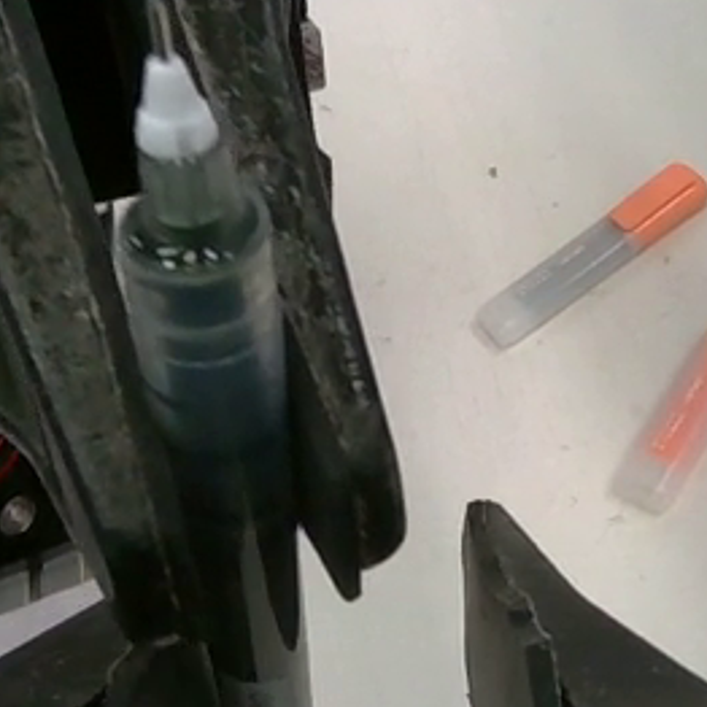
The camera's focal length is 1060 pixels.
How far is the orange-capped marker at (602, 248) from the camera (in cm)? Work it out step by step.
True span: about 11.8 cm
Endpoints: (486, 336), (699, 176)
Span in pixels = sqrt((699 - 486)^2 + (336 - 176)^2) = 266 px
Distance = focal length * true span / span in pixels = 1060 * 11.8 / 266 = 47.0 cm
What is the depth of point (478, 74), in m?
0.566
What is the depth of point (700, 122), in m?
0.502
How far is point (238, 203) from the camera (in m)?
0.064
